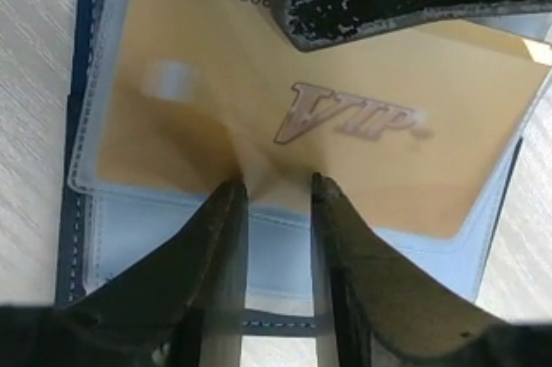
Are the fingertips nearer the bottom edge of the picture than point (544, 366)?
no
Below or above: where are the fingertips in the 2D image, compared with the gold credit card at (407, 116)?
below
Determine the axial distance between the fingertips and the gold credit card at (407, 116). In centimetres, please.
1.0
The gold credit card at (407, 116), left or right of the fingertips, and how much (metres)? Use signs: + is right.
+0.028
